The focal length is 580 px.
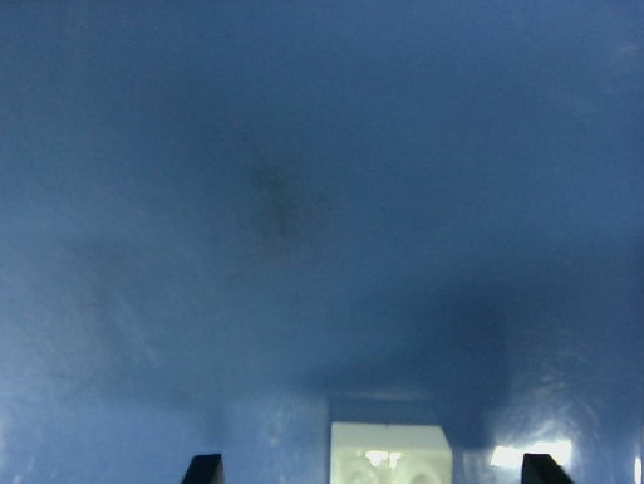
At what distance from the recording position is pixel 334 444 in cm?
16.9

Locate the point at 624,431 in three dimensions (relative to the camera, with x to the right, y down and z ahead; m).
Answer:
(0.095, 0.060, 0.179)

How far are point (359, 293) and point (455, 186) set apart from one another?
0.144ft

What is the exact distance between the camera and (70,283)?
0.18m

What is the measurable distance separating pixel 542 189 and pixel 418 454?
8.7 centimetres

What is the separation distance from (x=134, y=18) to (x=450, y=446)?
0.16 meters

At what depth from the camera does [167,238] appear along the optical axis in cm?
18.2

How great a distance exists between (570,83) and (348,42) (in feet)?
0.22

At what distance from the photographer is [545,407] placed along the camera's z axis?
17.9 centimetres

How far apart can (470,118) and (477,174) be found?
0.02 metres

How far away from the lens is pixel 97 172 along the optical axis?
0.598 feet

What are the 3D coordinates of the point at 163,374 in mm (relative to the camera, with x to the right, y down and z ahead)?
(-50, 42, 185)

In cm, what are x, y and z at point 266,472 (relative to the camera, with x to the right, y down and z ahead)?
(-1.8, 7.4, 18.5)

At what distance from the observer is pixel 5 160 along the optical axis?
18.4cm

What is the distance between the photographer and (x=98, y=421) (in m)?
0.19

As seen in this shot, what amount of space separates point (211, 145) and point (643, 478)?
0.560ft

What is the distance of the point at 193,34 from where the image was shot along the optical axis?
17.8 cm

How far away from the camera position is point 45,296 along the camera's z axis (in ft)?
0.61
